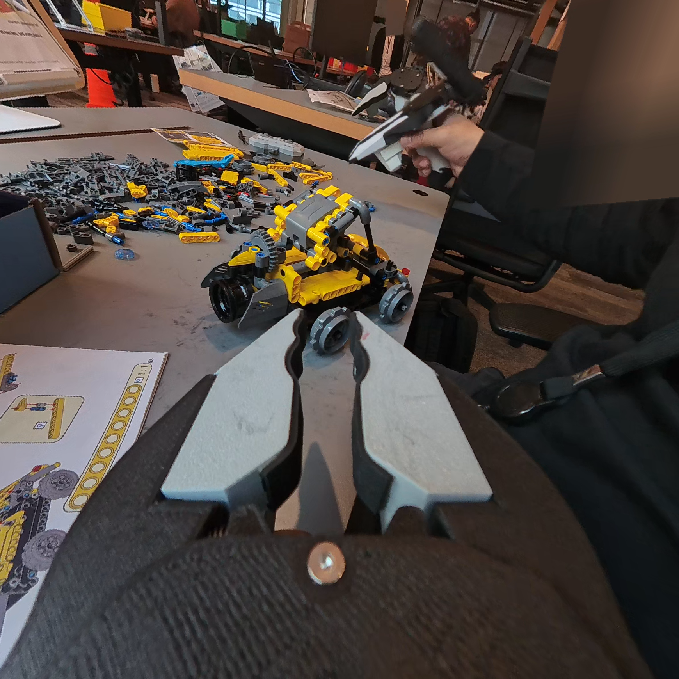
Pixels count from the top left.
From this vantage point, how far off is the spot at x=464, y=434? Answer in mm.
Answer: About 77 millimeters from the camera.
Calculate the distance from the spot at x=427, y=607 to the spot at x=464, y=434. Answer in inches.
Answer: About 1.5 inches apart.
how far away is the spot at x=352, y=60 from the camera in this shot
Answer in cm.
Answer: Estimated at 139.9 centimeters.
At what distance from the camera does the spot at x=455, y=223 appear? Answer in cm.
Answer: That's 124.0 centimeters.
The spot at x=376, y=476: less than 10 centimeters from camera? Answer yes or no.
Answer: yes
